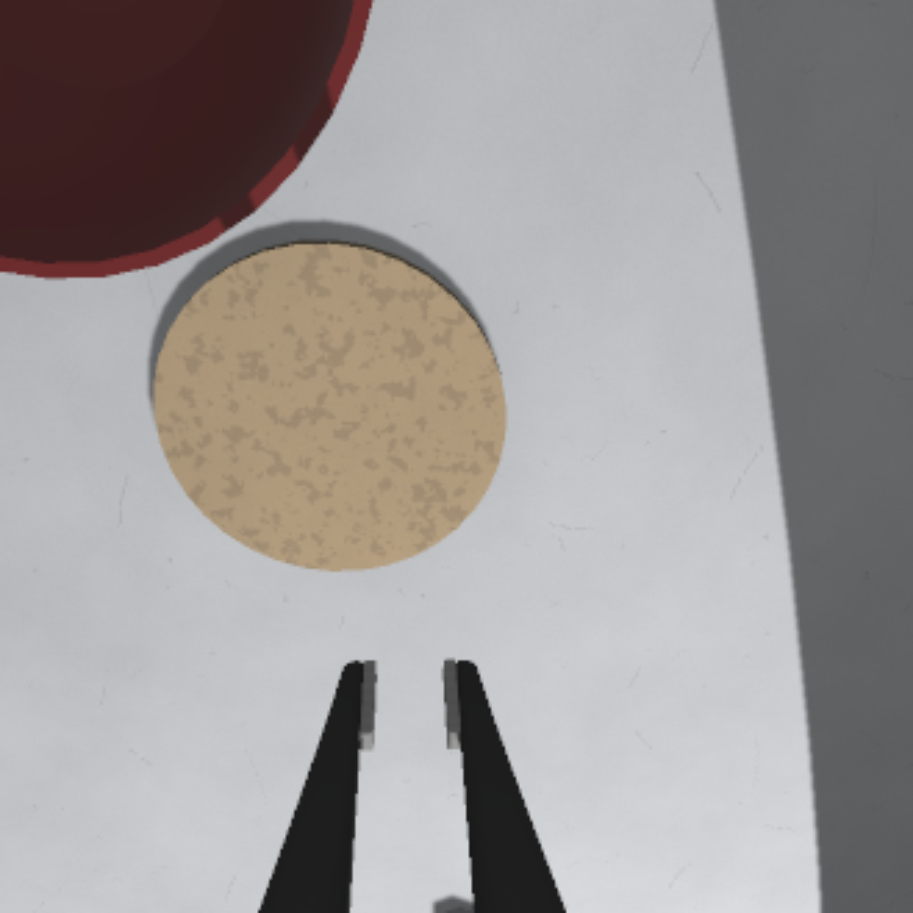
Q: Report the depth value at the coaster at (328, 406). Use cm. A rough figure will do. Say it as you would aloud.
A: twenty-two centimetres
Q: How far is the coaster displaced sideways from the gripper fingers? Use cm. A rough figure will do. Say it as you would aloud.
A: left two centimetres
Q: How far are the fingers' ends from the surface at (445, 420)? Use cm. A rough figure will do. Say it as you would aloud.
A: nine centimetres
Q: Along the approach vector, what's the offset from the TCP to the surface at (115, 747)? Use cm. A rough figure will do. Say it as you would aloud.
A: ten centimetres
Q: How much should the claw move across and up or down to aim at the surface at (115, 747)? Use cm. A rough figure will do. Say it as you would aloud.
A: left ten centimetres, down eleven centimetres
